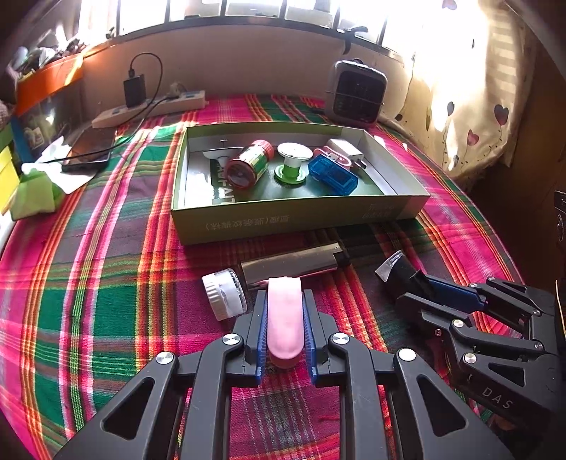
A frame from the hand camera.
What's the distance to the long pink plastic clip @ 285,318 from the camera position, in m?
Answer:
0.102
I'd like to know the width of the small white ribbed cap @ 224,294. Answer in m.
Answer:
0.019
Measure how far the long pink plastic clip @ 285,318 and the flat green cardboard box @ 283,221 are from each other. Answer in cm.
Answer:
7.8
